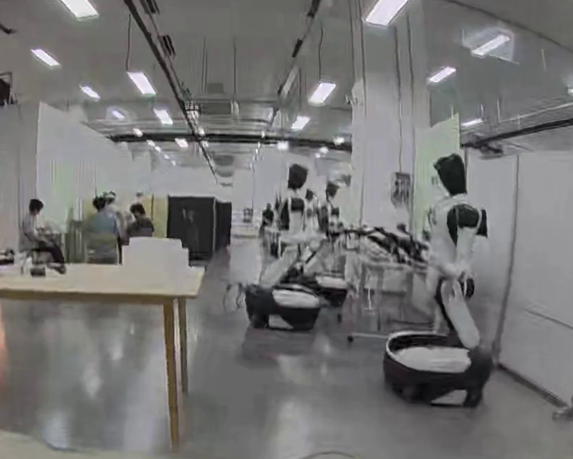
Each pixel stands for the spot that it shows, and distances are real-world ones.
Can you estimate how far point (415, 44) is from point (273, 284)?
452 cm
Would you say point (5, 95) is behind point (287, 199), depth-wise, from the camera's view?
yes
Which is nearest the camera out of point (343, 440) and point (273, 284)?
point (343, 440)
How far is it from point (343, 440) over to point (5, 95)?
709 cm
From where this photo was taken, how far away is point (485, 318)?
330 cm
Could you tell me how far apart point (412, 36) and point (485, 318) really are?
443 cm
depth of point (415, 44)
570 cm
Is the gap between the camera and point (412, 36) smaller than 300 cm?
no
